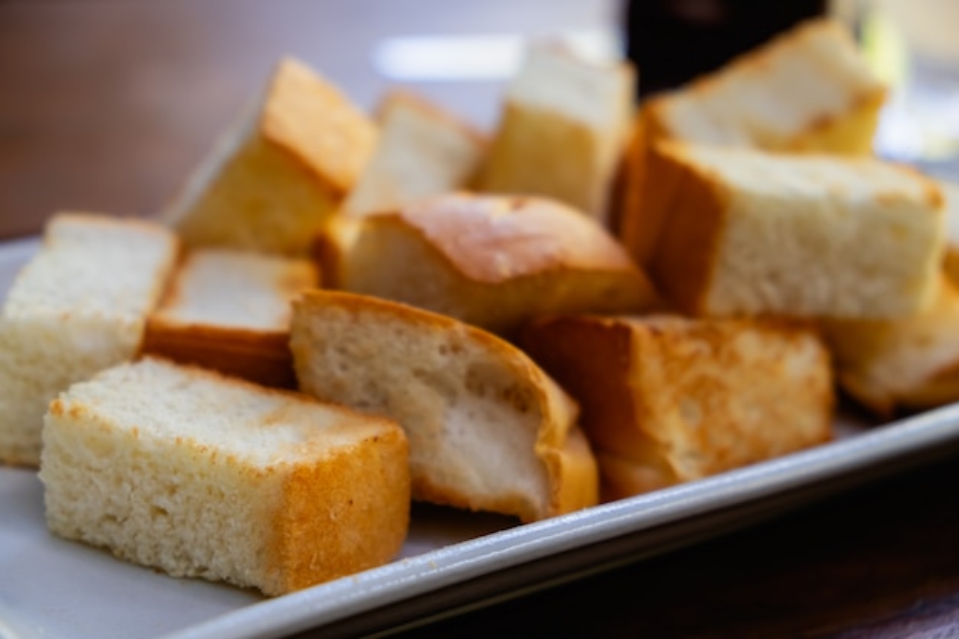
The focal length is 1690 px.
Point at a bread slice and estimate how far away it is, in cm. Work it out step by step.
Position in the image: (224, 478)
Opposite edges: (46, 448), (408, 509)
Size in pixels = sqrt((408 - 46)^2 + (509 - 448)^2) = 367 px
Real size: about 5.5 cm
Distance from the camera = focal length * real size / size in pixels = 1690 * 5.5 / 367 = 25.3 cm
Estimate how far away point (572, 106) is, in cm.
34.7
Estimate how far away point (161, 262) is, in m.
0.309
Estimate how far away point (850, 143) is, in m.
0.347
